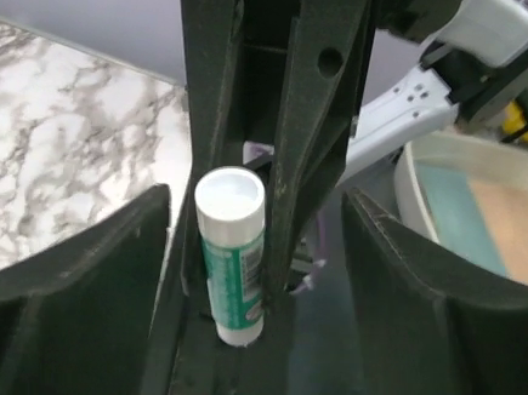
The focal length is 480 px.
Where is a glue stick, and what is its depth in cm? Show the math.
Position in the image: (230, 196)
Opposite edges: (204, 256), (261, 256)
Span in pixels = 261 − 204 = 57 px
True span ≈ 1.7 cm
Depth = focal length × true span ÷ span in pixels = 480 × 1.7 ÷ 57 = 14.3 cm
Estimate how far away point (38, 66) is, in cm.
65.5
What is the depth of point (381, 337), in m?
0.092
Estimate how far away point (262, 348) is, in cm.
52.6
